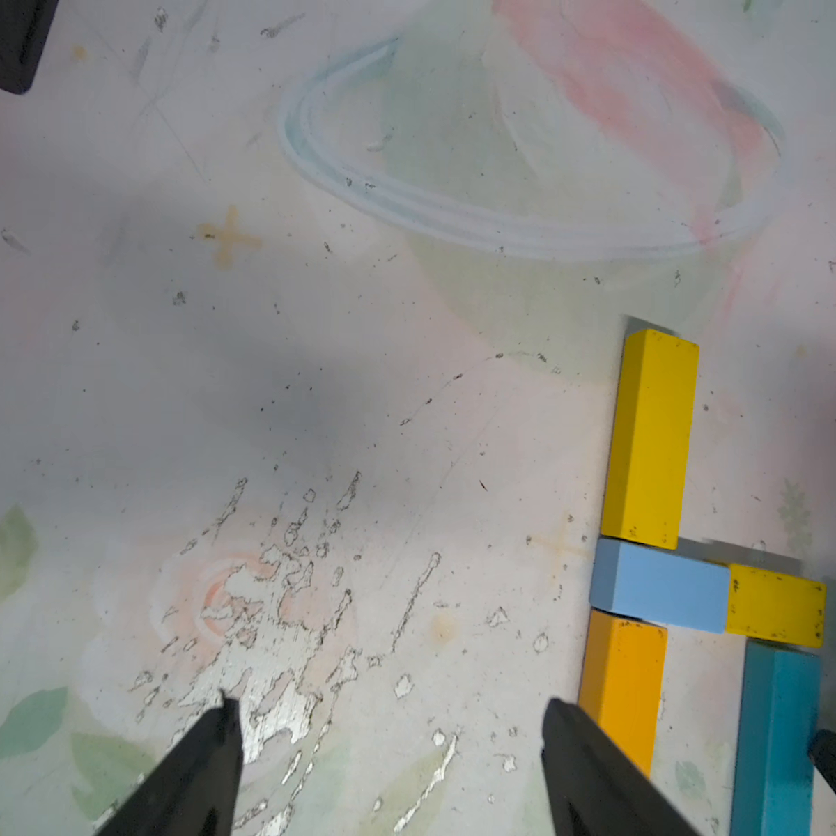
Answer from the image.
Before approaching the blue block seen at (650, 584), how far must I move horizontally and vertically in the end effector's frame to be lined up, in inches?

right by 4.4 and down by 2.1

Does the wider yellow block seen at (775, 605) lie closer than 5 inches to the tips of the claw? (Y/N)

N.

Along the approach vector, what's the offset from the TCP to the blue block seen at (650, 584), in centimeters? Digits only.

9.2

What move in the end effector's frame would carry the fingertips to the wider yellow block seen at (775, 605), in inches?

right by 7.0, down by 2.9 and forward by 4.0

